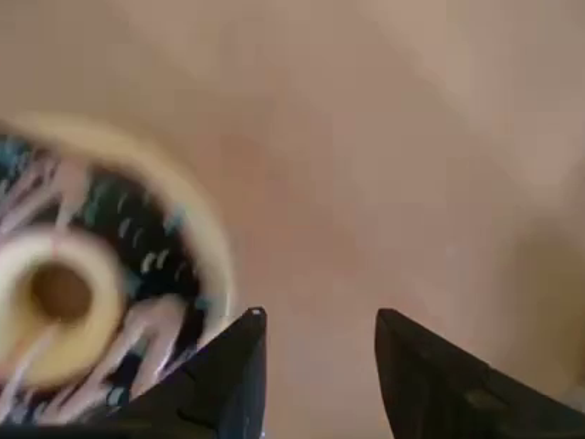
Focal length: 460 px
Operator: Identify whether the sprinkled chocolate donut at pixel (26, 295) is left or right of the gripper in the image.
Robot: Confirmed: left.
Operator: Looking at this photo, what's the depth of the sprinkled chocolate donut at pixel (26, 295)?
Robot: 10.1 centimetres from the camera.
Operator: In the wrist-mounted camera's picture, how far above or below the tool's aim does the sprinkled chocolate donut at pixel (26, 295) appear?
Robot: A correction of 1.1 centimetres up.
